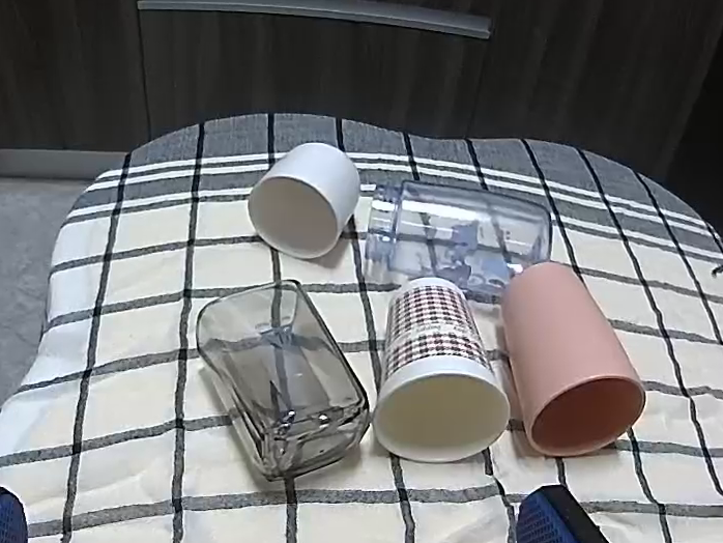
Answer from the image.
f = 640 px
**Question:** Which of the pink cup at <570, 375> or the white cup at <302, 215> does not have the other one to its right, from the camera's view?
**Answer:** the pink cup

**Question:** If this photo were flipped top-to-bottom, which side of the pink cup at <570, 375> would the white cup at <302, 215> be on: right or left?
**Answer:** left

